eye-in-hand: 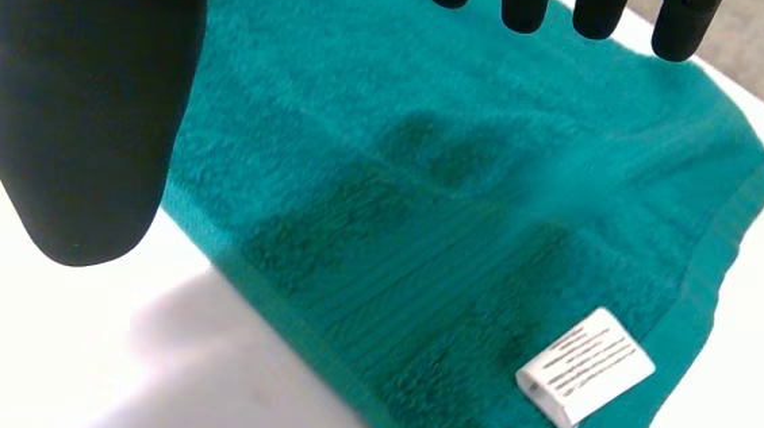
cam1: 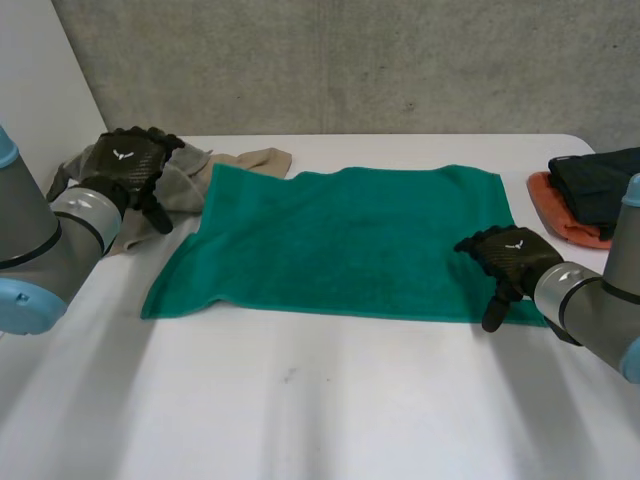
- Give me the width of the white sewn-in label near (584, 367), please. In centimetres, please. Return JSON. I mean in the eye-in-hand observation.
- {"answer_cm": 2}
